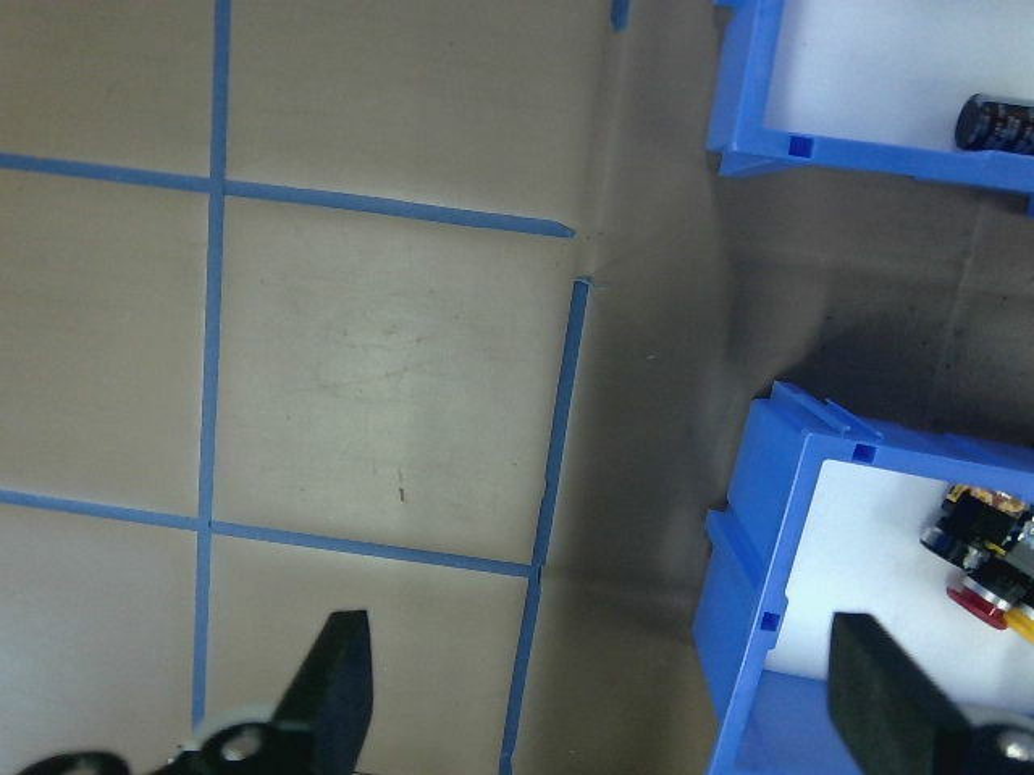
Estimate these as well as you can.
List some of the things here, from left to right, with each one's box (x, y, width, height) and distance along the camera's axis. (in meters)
1. blue plastic bin: [693, 383, 341, 392]; 0.453 m
2. blue plastic bin: [708, 0, 326, 195]; 0.337 m
3. red push button: [947, 588, 60, 42]; 0.461 m
4. black cylindrical part: [955, 94, 79, 61]; 0.412 m

